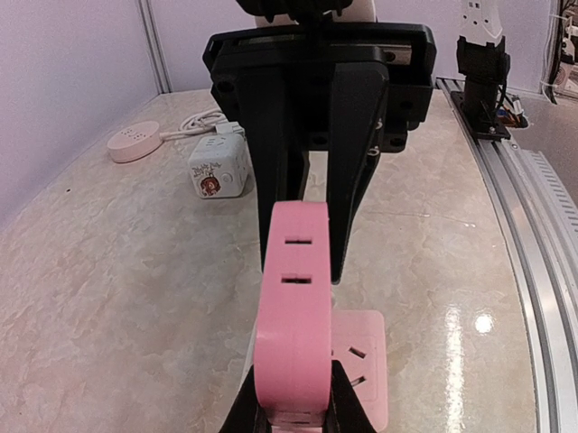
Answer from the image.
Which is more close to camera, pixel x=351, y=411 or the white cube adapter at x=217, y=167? pixel x=351, y=411
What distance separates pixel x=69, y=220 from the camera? 379 millimetres
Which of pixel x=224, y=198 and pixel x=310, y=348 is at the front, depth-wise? pixel x=310, y=348
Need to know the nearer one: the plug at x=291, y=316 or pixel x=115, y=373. the plug at x=291, y=316
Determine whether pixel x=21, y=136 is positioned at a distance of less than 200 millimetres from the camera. no
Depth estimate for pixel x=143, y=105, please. 764 millimetres
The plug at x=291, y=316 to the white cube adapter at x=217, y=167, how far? 299 millimetres
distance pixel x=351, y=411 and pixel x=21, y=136 655 millimetres
